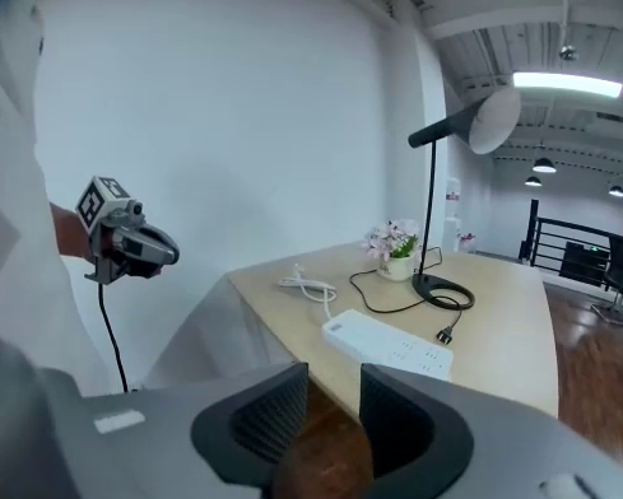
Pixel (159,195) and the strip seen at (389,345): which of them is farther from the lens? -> pixel (159,195)
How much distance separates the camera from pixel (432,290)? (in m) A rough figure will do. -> around 0.48 m
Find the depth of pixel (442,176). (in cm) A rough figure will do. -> around 145 cm
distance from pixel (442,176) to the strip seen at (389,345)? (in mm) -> around 1768 mm
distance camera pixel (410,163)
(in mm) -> around 1285 mm
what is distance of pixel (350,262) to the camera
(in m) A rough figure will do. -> around 0.81 m
